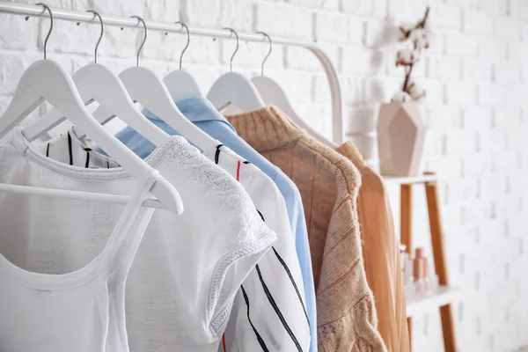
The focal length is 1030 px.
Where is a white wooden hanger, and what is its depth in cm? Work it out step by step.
Position in the image: (106, 96)
Opposite edges: (46, 113), (167, 135)
Span in the image = √((167 - 46)² + (135 - 113)²) = 123 px
Physical span ≈ 19.2 cm
Depth = focal length · physical span / span in the image = 1030 · 19.2 / 123 = 160.8 cm
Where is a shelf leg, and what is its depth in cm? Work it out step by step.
Position in the image: (407, 232)
Opposite edges: (405, 185), (410, 350)
Span in the image = √((410 - 405)² + (350 - 185)²) = 165 px
Physical span ≈ 47.3 cm
Depth = focal length · physical span / span in the image = 1030 · 47.3 / 165 = 295.3 cm
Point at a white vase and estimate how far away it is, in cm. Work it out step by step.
Position in the image: (399, 139)
Opposite edges: (399, 103), (400, 176)
Span in the image = √((400 - 399)² + (176 - 103)²) = 73 px
Physical span ≈ 20.2 cm
Depth = focal length · physical span / span in the image = 1030 · 20.2 / 73 = 285.0 cm
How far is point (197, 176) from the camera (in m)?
1.498
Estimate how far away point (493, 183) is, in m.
3.642
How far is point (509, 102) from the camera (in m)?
3.716
